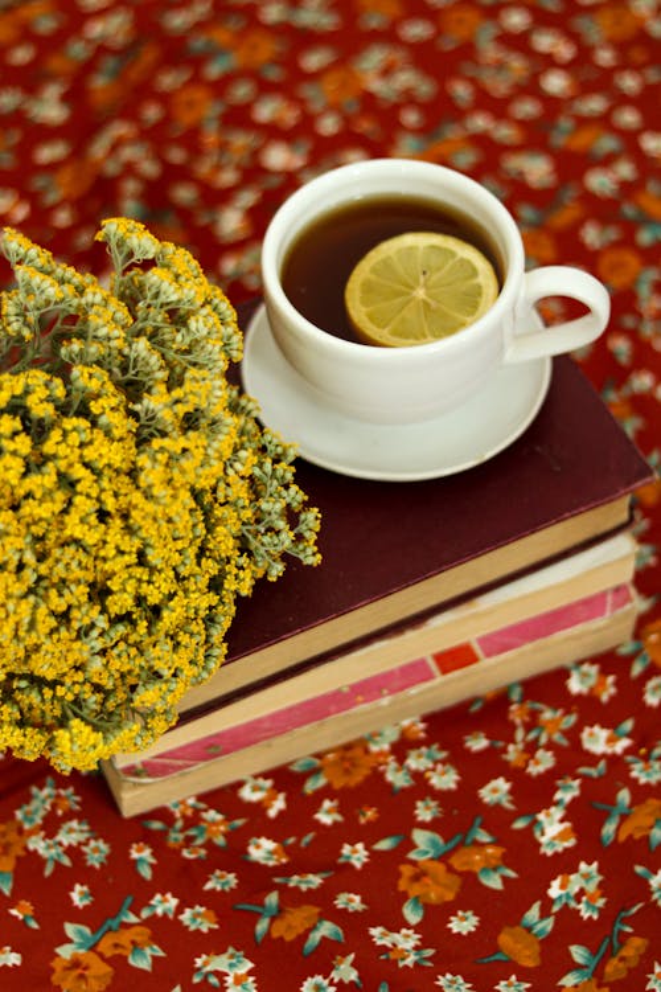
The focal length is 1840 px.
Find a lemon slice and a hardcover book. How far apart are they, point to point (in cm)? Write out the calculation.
Lemon slice: pixel (418, 289), depth ~ 63.6 cm
Hardcover book: pixel (377, 702), depth ~ 69.7 cm
Offset in the image plane ~ 15.0 cm
Depth offset = 69.7 - 63.6 = 6.1 cm
Straight-line distance = sqrt(offset in the image plane**2 + depth offset**2) = sqrt(15.0**2 + 6.1**2) = 16.2 cm
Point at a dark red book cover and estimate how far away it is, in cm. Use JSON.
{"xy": [446, 512], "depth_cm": 64.4}
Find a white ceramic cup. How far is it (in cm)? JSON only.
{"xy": [434, 360], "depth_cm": 60.4}
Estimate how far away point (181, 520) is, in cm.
55.3
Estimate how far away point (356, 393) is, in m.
0.623
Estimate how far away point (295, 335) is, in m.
0.614
